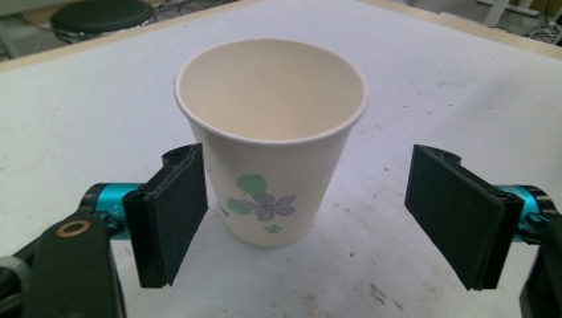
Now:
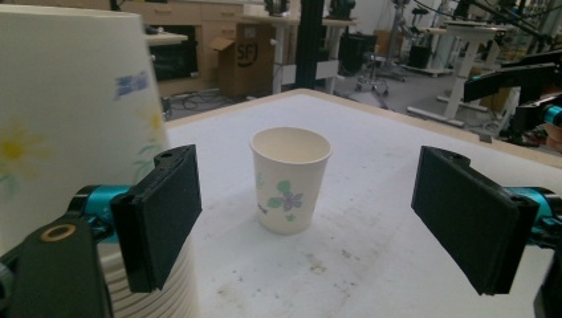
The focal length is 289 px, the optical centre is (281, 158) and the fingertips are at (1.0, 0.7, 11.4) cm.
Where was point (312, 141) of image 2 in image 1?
[323, 70]
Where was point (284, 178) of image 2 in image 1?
[251, 170]
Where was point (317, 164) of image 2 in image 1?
[328, 141]
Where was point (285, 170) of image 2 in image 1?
[254, 154]
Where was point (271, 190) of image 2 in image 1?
[228, 186]
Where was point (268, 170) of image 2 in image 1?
[216, 154]
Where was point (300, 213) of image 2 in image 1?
[291, 222]
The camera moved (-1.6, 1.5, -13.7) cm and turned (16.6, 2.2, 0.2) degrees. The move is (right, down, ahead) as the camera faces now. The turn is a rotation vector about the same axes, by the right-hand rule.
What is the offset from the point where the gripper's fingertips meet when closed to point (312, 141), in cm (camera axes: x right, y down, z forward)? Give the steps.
Match in image 1: (323, 70)
Lens distortion: small
Without the rotation = (323, 70) rotated by (-16.6, -2.2, -0.2) degrees = (310, 156)
Shift in y = 156 - 141 = 15 px
Pixels from centre = 156 - 158 = -2 px
Depth = (focal length * move down - pixels from centre * move ahead) / shift = (289 * 1.5 - (-2) * (-13.7)) / 15 = (433.5 - 27.4) / 15 = 406.1 / 15 = 27.1 cm
Right of the camera = (x - centre x) * depth / focal length = (312 - 281) * 27.1 / 289 = 2.9 cm
Down from the camera = (y - centre y) * depth / focal length = (141 - 158) * 27.1 / 289 = -1.6 cm
From the fingertips = (right, down, depth) - fingertips = (2.9, -1.6, 27.1) - (1.0, 0.7, 11.4) = (1.9, -2.3, 15.7) cm
Between the fingers? no
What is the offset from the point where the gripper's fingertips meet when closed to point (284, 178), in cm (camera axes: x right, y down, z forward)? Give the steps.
Match in image 1: (251, 170)
Lens distortion: small
Without the rotation = (251, 170) rotated by (-16.6, -2.2, -0.2) degrees = (238, 258)
Shift in y = 258 - 178 = 80 px
Pixels from centre = 258 - 158 = 100 px
Depth = (focal length * move down - pixels from centre * move ahead) / shift = (289 * 1.5 - 100 * (-13.7)) / 80 = (433.5 - (-1370)) / 80 = 1803.5 / 80 = 22.5 cm
Right of the camera = (x - centre x) * depth / focal length = (284 - 281) * 22.5 / 289 = 0.2 cm
Down from the camera = (y - centre y) * depth / focal length = (178 - 158) * 22.5 / 289 = 1.6 cm
From the fingertips = (right, down, depth) - fingertips = (0.2, 1.6, 22.5) - (1.0, 0.7, 11.4) = (-0.8, 0.9, 11.1) cm
Between the fingers? no
